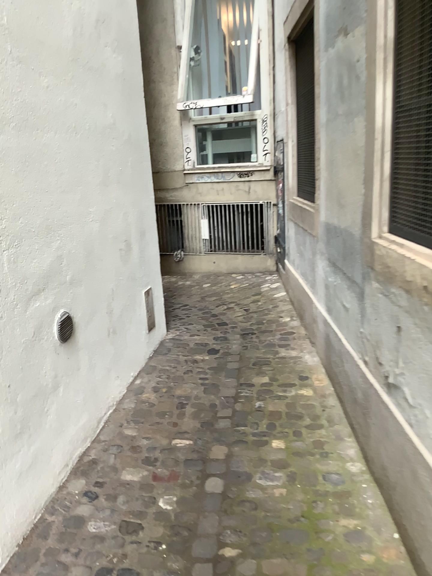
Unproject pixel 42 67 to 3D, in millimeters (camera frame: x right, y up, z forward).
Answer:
(-755, 939, 2098)

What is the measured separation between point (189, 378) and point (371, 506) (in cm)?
142

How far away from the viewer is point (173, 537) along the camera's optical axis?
6.23ft

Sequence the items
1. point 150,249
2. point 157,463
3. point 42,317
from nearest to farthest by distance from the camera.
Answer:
point 42,317, point 157,463, point 150,249

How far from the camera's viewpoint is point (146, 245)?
337cm

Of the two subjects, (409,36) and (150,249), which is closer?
(409,36)

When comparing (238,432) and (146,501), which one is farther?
(238,432)

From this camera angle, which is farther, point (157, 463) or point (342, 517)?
point (157, 463)

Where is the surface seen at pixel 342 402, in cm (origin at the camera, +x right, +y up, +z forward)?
(69, -66, 261)

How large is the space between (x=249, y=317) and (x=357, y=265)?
194 cm

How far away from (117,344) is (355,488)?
1520mm

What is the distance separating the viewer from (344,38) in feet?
7.44

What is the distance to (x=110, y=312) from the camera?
276 centimetres

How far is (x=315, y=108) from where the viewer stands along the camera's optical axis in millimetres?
2902

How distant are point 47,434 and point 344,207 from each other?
1.76m

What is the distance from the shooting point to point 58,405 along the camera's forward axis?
86.9 inches

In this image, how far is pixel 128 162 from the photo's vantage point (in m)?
3.05

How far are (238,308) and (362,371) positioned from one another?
7.10 feet

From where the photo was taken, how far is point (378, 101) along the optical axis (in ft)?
6.14

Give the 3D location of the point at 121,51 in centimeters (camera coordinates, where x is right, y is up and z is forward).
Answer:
(-58, 142, 296)

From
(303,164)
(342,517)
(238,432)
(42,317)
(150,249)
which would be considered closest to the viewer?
(342,517)

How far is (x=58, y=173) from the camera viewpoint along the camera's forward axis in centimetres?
222

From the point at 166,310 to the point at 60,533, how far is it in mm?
2569
